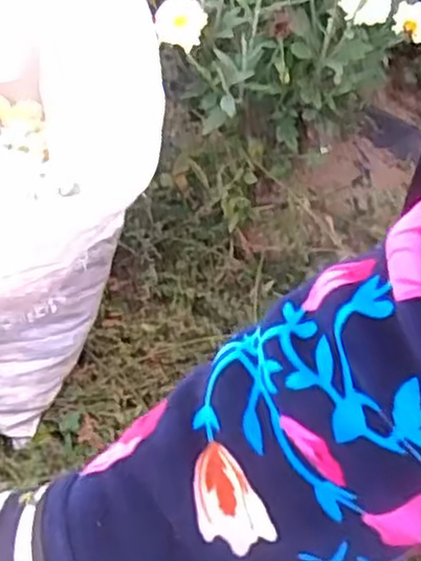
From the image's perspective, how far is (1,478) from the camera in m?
0.666

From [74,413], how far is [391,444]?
53.2 centimetres

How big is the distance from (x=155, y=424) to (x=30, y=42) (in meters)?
0.602

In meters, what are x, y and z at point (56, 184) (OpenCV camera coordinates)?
(-0.135, -0.084, 0.637)

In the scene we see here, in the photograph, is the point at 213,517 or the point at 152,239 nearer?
the point at 213,517

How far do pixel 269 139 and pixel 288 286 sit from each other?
16.0 centimetres

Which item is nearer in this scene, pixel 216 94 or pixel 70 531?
pixel 70 531

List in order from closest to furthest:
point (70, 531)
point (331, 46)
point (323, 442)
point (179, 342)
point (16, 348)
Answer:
point (323, 442) → point (70, 531) → point (331, 46) → point (16, 348) → point (179, 342)

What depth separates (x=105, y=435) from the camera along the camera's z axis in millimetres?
726

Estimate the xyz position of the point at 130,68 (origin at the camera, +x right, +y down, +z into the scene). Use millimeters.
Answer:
(-67, -178, 608)

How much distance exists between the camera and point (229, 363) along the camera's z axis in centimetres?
26.4

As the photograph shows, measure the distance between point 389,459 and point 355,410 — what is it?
1.9cm

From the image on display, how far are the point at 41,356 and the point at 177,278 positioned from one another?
0.196 meters

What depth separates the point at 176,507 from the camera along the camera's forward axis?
270 mm

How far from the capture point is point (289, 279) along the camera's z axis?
2.669 ft

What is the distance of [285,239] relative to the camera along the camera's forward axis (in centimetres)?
78.5

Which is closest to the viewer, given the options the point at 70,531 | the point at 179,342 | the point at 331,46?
the point at 70,531

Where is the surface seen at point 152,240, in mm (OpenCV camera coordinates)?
(-65, -45, 827)

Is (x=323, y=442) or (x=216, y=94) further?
(x=216, y=94)

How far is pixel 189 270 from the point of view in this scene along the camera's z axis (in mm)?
837

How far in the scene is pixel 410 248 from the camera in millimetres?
233

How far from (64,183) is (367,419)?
449 mm

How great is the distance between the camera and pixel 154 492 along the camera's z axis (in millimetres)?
270
